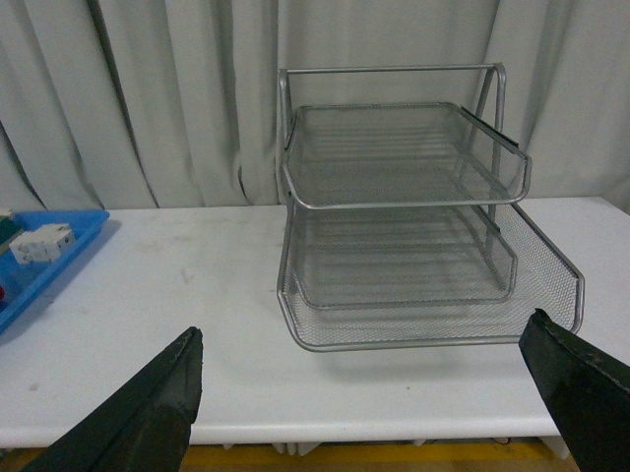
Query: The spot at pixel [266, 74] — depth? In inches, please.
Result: Approximately 23.5 inches.
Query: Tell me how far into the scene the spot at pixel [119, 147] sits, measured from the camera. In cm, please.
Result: Roughly 66.2 centimetres from the viewpoint.
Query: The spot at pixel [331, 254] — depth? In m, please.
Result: Somewhere near 0.594 metres.
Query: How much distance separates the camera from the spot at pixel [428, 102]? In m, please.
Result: Maybe 0.649 metres.
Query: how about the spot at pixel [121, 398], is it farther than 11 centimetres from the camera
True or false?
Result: False
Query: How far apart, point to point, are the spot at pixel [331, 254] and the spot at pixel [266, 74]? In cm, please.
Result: That's roughly 29.3 centimetres.
